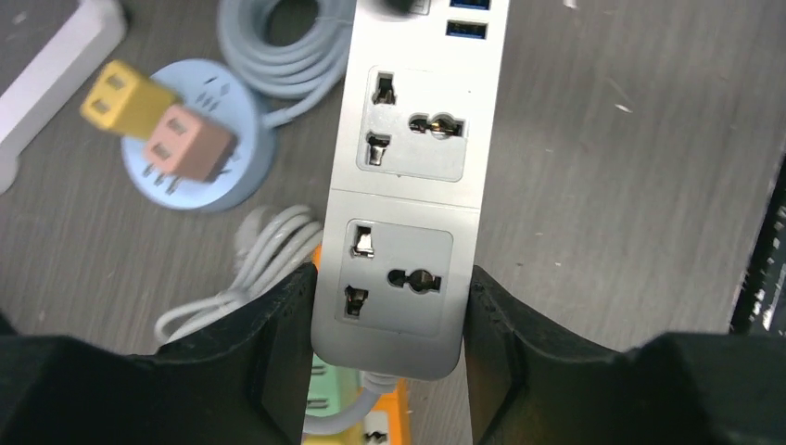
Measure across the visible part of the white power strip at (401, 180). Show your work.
Actual size: about 4.7 cm
Endpoints: (333, 171), (482, 192)
Size in pixels = sqrt((482 - 333)^2 + (192 - 171)^2) = 150 px
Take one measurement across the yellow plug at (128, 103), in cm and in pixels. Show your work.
Actual size: about 4.1 cm
Endpoints: (112, 131), (145, 76)
Size in pixels = sqrt((145 - 112)^2 + (131 - 76)^2) = 64 px
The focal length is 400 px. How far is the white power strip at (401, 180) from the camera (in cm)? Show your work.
Distance = focal length * actual size / size in pixels = 400 * 4.7 / 150 = 12.5 cm
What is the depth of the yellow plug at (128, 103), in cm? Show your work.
Distance = focal length * actual size / size in pixels = 400 * 4.1 / 64 = 25.6 cm
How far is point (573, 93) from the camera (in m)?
0.267
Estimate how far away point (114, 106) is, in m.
0.243
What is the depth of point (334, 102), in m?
0.296
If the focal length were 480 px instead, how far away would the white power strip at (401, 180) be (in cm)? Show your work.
Distance = focal length * actual size / size in pixels = 480 * 4.7 / 150 = 15.0 cm
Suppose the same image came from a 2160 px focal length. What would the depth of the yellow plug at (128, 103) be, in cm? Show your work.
Distance = focal length * actual size / size in pixels = 2160 * 4.1 / 64 = 138.4 cm
